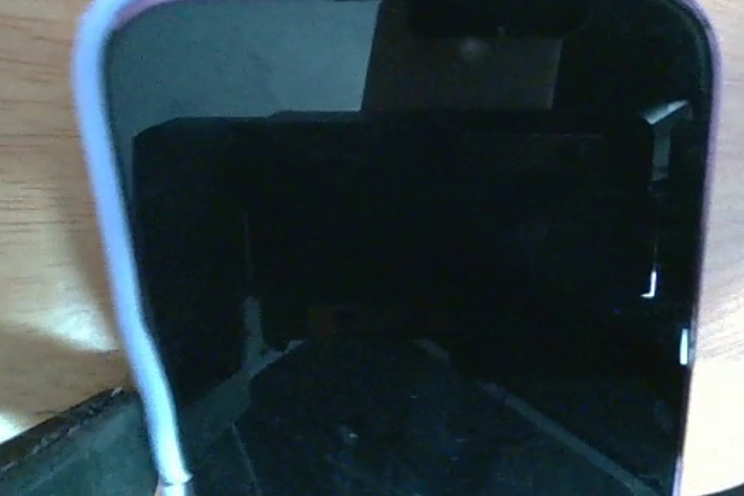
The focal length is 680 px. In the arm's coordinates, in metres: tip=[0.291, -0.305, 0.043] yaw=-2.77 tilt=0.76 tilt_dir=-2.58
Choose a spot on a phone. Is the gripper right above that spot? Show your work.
Phone: pixel (402, 188)
Spot straight below the gripper: (466, 431)
Offset right in the picture ≈ -0.005 m
Offset up in the picture ≈ 0.035 m
Picture right, in the arm's axes = (cos(yaw), sin(yaw)) = (cos(-2.77), sin(-2.77)) = (-0.932, -0.363)
Picture up, in the arm's axes = (-sin(yaw), cos(yaw)) = (0.363, -0.932)
Move = offset right × picture right + offset up × picture up = -0.005 × (-0.932, -0.363) + 0.035 × (0.363, -0.932) = (0.017, -0.031) m
Goal = tip + move = (0.291, -0.305) + (0.017, -0.031) = (0.308, -0.336) m
Length of the move = √(0.017² + (-0.031)²) = 0.035 m
Lined up (within 0.02 m)? 0.035 ≥ 0.02, so no
